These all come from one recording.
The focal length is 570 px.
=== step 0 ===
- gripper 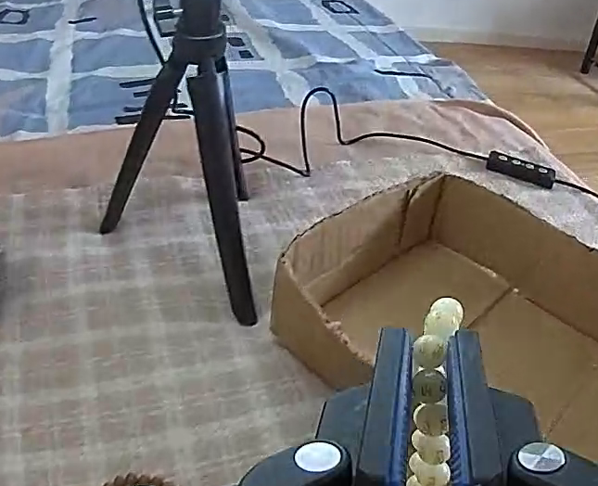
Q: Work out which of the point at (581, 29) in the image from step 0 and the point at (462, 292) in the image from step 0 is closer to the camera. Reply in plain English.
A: The point at (462, 292) in the image from step 0 is closest.
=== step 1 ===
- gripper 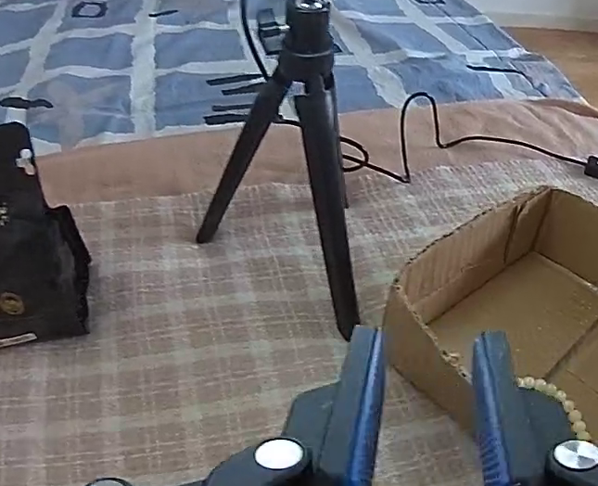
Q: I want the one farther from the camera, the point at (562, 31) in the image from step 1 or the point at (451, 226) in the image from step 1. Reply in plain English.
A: The point at (562, 31) in the image from step 1, it's more distant.
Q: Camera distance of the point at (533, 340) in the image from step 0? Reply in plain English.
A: Somewhere near 0.352m.
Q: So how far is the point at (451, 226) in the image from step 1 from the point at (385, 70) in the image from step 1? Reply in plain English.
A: Roughly 0.317m in a straight line.
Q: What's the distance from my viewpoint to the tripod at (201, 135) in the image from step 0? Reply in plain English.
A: 0.330m from the camera.
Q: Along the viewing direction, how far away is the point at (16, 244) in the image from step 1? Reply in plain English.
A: Maybe 0.295m.
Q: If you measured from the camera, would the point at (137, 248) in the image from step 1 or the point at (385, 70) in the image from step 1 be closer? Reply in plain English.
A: The point at (137, 248) in the image from step 1 is nearer.
